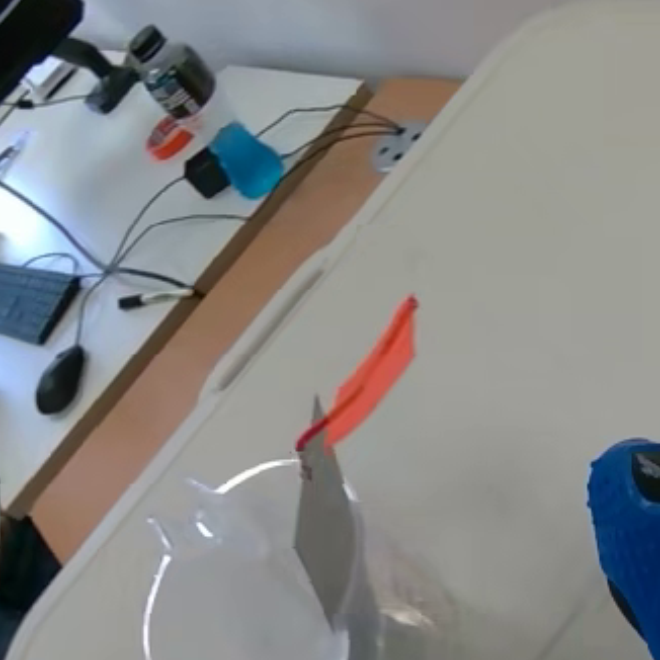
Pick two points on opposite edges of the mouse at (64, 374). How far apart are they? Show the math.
Physical span: about 9.8 cm
Edges: (45, 414), (78, 347)
Span in the image = sqrt((78 - 45)^2 + (414 - 347)^2) = 75 px
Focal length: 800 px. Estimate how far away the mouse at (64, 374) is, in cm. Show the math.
Distance = focal length * physical span / span in the image = 800 * 9.8 / 75 = 104.5 cm
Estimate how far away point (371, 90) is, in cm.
105.7
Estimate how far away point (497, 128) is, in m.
0.459
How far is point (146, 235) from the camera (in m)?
1.113
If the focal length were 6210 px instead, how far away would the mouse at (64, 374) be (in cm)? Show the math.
Distance = focal length * physical span / span in the image = 6210 * 9.8 / 75 = 811.4 cm
